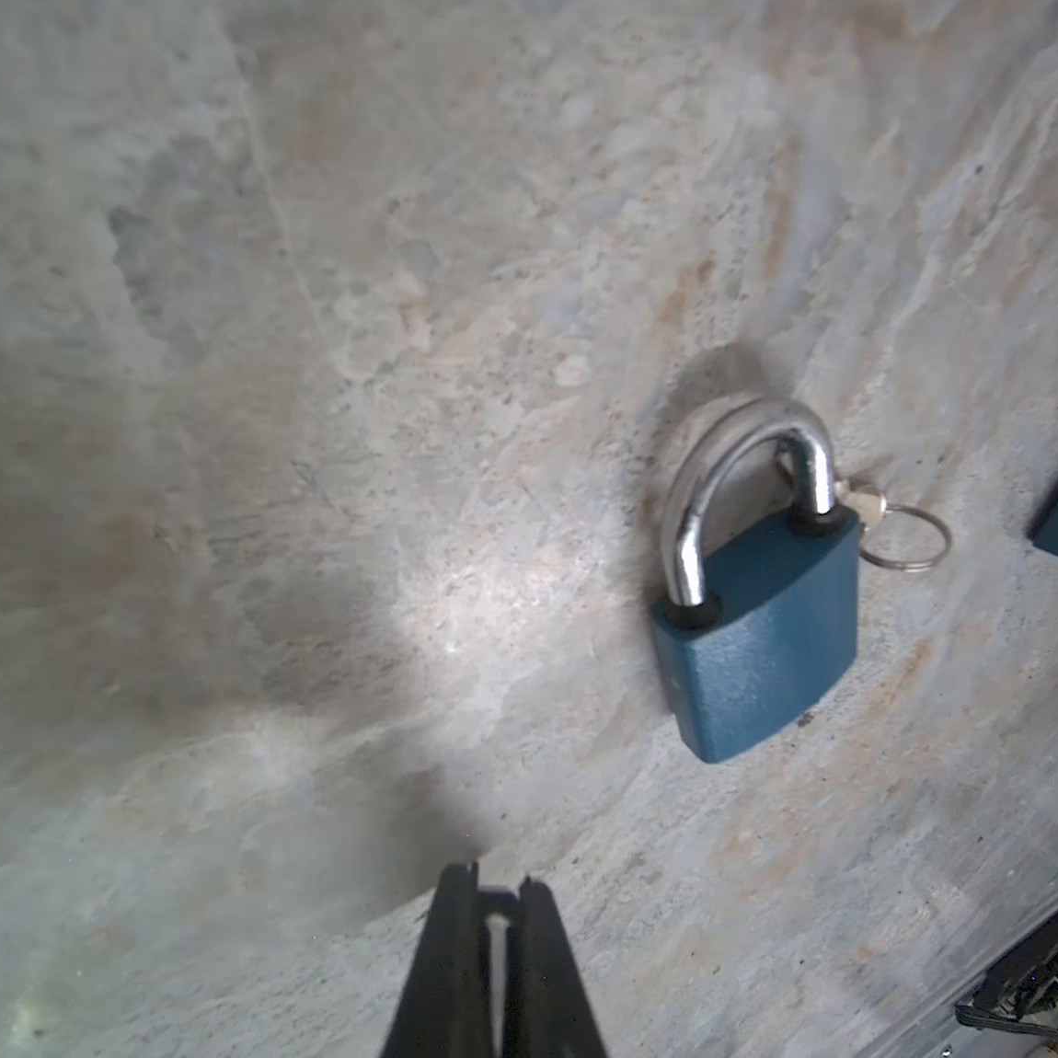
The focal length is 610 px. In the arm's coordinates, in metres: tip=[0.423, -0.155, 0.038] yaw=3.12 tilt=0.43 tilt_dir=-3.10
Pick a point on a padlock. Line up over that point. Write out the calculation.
Padlock: at (757, 615)
Where the gripper would land: (406, 772)
Gap right in the picture ≈ 0.063 m
Gap up in the picture ≈ 0.026 m
Picture right, in the arm's axes = (cos(yaw), sin(yaw)) = (cos(3.12), sin(3.12)) = (-1.000, 0.022)
Picture up, in the arm's axes = (-sin(yaw), cos(yaw)) = (-0.022, -1.000)
Move = gap right × picture right + gap up × picture up = 0.063 × (-1.000, 0.022) + 0.026 × (-0.022, -1.000) = (-0.064, -0.025) m
Target = tip + move = (0.423, -0.155) + (-0.064, -0.025) = (0.359, -0.180) m
Distance to move = √((-0.064)² + (-0.025)²) = 0.069 m
Lined up to begin with (within 0.02 m)? 0.069 ≥ 0.02, so no
